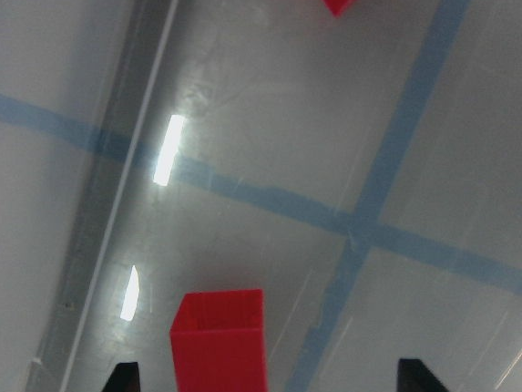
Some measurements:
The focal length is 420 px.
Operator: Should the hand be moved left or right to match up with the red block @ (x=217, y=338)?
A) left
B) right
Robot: A
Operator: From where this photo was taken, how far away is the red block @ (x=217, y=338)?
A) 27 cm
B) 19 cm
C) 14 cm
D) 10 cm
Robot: C
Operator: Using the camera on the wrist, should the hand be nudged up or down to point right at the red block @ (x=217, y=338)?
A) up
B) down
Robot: A
